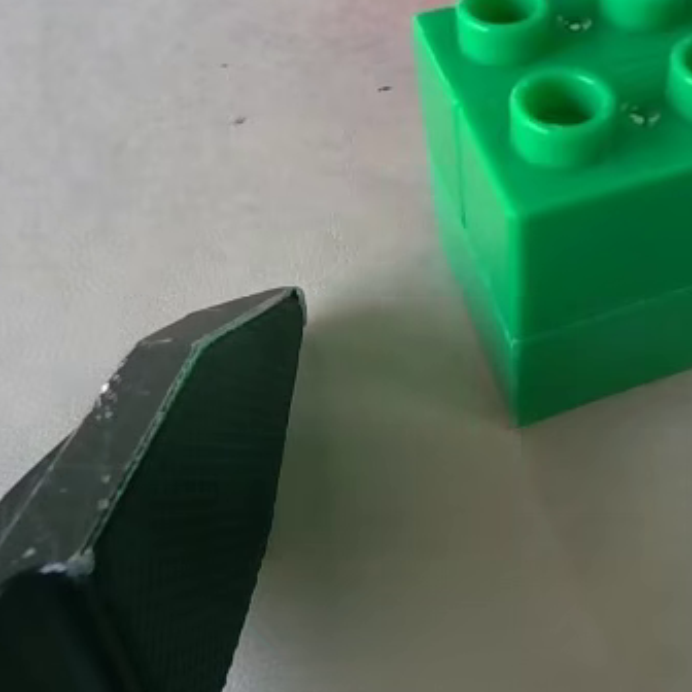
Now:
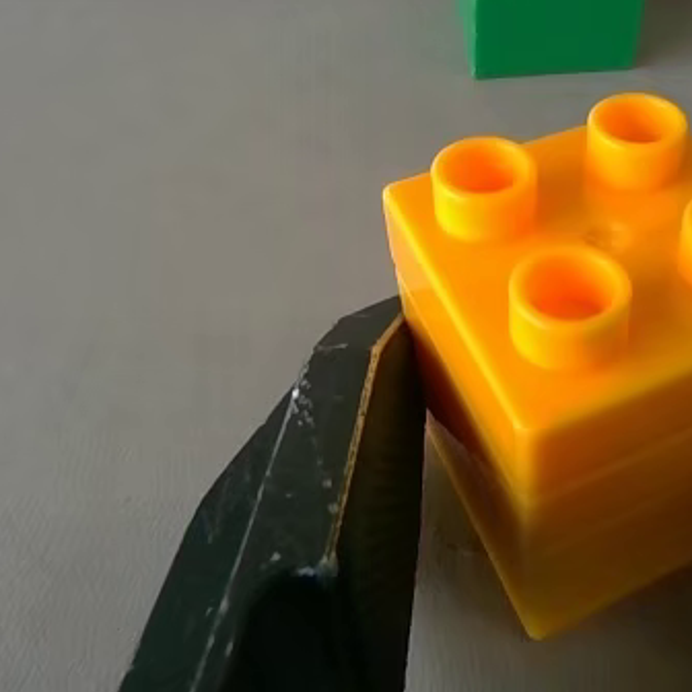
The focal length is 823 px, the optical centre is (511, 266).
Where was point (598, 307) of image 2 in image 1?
moved
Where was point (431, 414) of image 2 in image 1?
on the gripper
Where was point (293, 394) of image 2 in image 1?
on the gripper
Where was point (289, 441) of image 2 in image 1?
on the gripper
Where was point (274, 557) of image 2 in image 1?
on the gripper
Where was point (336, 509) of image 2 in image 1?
on the gripper
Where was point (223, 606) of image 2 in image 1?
on the gripper
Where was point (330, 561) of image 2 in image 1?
on the gripper
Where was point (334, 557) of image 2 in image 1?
on the gripper
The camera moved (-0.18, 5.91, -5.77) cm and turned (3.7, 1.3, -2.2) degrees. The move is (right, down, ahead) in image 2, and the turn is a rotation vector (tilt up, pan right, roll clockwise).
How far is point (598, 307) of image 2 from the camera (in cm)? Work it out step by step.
Same point in image 1: it moved, so can't triangulate
Estimated depth ≈ 7.1 cm
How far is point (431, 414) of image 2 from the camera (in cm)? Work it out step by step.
Same point in image 1: it moves with the camera, so can't triangulate
Estimated depth ≈ 9.3 cm
